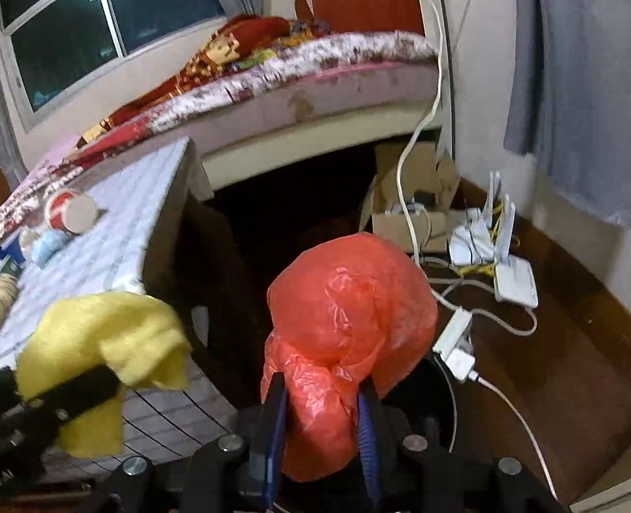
> I'd like to know which is nearer the camera: point 255,310 or point 370,450.
point 370,450
> I'd like to know which is nearer the camera: point 401,60 or point 352,304.
point 352,304
> I'd like to know which is nearer the camera: point 453,247 or point 129,224.
point 129,224
> I want to know how far point 329,435 is from the camera. Give it in millimeters.
approximately 93 mm
> Please estimate how far point 401,60 lies from point 129,224. Give it in millimeters.
approximately 784 mm
